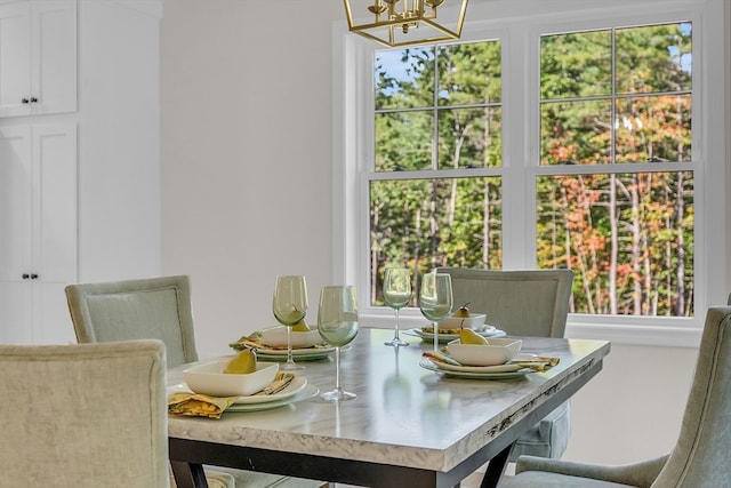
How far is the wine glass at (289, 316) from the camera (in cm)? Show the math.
Edges: (290, 275), (290, 370)
Real size ≈ 21.6 cm
Apparent size = 370 - 275 = 95 px
Focal length ≈ 800 px
Depth = focal length × real size / apparent size = 800 × 21.6 / 95 = 181.9 cm
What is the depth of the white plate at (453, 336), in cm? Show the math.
Edges: (405, 334), (505, 332)
Real size ≈ 29.8 cm
Apparent size = √((505 - 405)² + (334 - 332)²) = 100 px
Depth = focal length × real size / apparent size = 800 × 29.8 / 100 = 238.4 cm
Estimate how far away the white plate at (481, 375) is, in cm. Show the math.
Edges: (420, 361), (534, 372)
Real size ≈ 25.2 cm
Apparent size = √((534 - 420)² + (372 - 361)²) = 115 px
Depth = focal length × real size / apparent size = 800 × 25.2 / 115 = 175.3 cm
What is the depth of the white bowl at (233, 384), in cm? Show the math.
Edges: (182, 375), (276, 375)
Real size ≈ 17.5 cm
Apparent size = 276 - 182 = 94 px
Depth = focal length × real size / apparent size = 800 × 17.5 / 94 = 148.9 cm
